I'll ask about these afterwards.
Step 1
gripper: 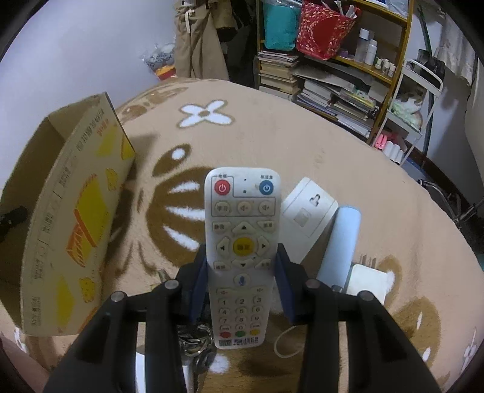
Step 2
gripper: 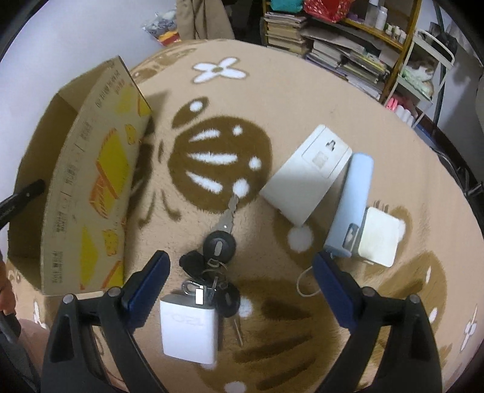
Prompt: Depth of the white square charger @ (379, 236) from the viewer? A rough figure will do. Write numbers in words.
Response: Fourteen centimetres.

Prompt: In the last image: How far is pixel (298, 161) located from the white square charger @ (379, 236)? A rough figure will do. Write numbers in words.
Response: Eleven centimetres.

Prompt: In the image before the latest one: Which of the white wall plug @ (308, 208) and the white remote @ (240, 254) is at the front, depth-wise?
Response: The white remote.

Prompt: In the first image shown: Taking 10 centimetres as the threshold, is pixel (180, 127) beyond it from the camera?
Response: Yes.

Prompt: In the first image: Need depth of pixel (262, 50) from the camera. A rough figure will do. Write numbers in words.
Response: Seventy-one centimetres.

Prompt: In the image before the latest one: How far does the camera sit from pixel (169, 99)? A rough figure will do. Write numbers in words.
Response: Thirty-four centimetres.

